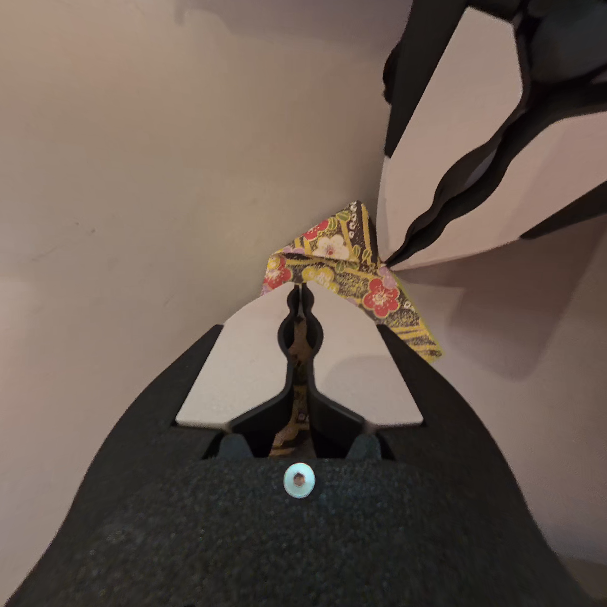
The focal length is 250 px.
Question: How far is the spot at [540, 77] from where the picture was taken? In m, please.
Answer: Roughly 0.080 m.

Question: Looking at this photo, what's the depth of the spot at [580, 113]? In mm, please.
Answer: 69 mm, roughly.

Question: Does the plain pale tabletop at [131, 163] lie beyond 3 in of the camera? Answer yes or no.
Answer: yes

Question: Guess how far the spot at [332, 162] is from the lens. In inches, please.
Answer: Close to 5.9 in.

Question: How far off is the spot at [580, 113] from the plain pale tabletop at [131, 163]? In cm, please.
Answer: Around 20.2 cm, point to point.

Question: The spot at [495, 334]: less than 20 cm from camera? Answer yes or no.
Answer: yes

